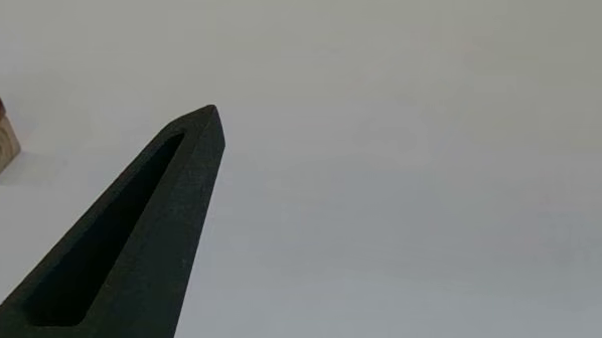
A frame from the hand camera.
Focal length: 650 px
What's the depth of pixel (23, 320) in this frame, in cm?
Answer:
8.2 cm
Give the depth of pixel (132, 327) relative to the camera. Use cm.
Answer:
8.8 cm
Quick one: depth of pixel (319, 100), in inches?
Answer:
19.9 in
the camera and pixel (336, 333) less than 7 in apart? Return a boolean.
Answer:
false
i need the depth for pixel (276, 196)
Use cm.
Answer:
43.4 cm
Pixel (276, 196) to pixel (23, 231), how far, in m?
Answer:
0.153 m
